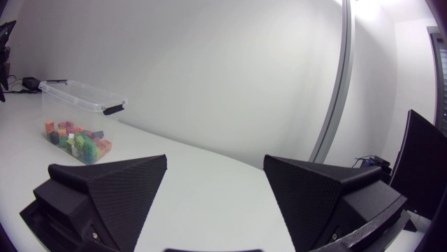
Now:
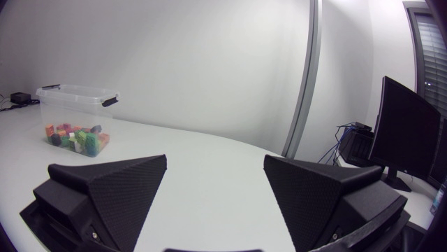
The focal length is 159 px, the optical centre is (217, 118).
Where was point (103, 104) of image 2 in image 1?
[105, 112]
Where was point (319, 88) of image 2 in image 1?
[342, 116]
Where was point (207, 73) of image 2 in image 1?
[227, 89]
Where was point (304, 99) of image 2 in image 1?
[328, 130]
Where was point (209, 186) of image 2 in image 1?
[210, 221]
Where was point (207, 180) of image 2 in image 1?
[210, 212]
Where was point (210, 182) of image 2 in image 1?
[213, 216]
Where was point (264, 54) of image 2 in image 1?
[290, 75]
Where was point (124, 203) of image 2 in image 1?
on the gripper
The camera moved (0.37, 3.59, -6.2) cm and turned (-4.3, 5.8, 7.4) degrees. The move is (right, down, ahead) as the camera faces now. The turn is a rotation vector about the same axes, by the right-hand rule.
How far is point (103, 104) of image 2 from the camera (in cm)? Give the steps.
Same point in image 1: (105, 112)
Lens distortion: too large to triangulate
Depth ≈ 34.0 cm
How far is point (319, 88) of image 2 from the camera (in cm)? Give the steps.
Same point in image 1: (342, 116)
Lens distortion: too large to triangulate
Depth ≈ 92.4 cm
